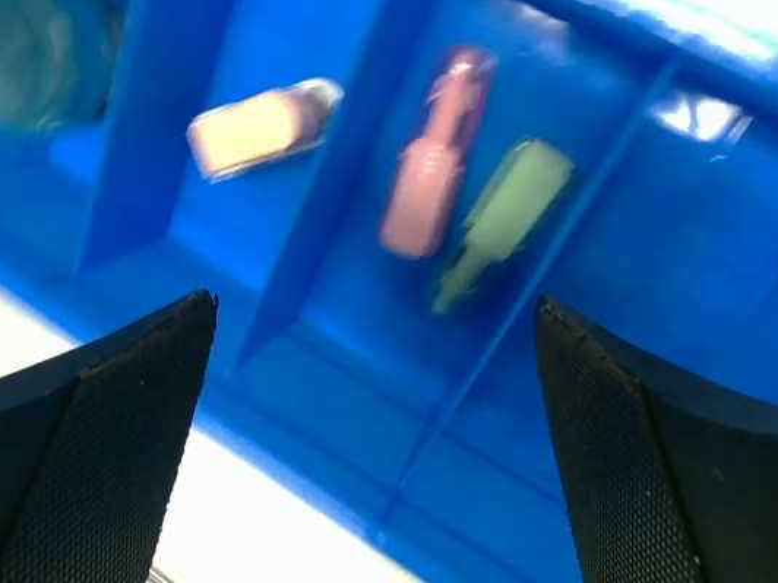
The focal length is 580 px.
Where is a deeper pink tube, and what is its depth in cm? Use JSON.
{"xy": [433, 161], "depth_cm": 22.3}
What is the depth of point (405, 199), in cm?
23.2
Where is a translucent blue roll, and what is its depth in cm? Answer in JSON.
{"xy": [9, 57], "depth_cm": 20.0}
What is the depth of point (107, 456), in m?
0.095
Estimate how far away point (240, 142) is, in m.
0.223
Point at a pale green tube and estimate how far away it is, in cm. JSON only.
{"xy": [506, 218], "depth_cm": 22.0}
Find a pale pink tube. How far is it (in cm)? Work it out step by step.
Pixel: (258, 130)
Endpoints: (257, 93), (280, 160)
Size in pixels = sqrt((280 - 257)**2 + (160 - 93)**2) = 71 px
Actual size ~ 2.6 cm
Distance = focal length * actual size / size in pixels = 580 * 2.6 / 71 = 21.2 cm
